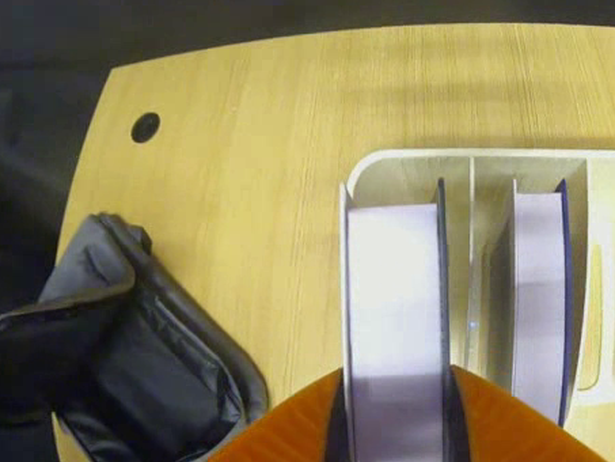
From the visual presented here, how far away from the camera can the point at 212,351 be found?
1.512 ft

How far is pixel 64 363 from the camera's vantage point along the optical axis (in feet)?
1.498

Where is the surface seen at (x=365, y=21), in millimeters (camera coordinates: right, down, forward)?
(69, -316, 520)

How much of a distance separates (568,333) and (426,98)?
15.65 inches

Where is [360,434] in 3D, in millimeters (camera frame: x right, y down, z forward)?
(14, 74, 126)

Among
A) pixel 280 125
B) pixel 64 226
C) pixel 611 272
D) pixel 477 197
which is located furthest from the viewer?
pixel 64 226

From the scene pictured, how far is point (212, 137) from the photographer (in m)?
0.597

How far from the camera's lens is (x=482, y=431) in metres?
0.098

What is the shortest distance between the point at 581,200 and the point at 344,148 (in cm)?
31.1

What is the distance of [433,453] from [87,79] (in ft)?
2.634

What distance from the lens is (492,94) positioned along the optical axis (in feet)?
1.553

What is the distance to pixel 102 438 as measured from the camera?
466mm

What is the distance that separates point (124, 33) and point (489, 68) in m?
0.523

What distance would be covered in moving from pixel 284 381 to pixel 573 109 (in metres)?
0.500

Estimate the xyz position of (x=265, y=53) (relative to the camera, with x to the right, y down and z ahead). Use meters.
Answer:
(-0.071, -0.296, 0.605)

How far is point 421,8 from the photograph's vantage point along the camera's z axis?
47.1cm

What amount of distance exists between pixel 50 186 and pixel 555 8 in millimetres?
1128

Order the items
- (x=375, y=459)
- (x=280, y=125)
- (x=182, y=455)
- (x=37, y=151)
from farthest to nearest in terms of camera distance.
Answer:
1. (x=37, y=151)
2. (x=280, y=125)
3. (x=182, y=455)
4. (x=375, y=459)

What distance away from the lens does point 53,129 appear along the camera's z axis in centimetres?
76.4

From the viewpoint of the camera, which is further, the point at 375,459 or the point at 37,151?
the point at 37,151

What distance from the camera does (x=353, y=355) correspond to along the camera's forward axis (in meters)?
0.137

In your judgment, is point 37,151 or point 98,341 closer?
point 98,341
